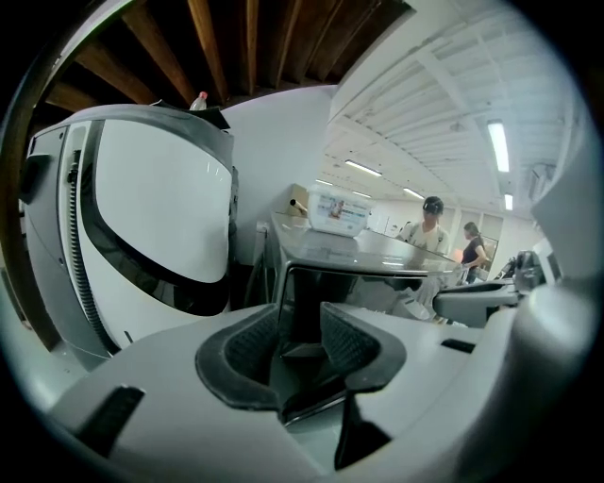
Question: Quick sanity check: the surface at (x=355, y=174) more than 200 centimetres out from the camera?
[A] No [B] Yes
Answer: B

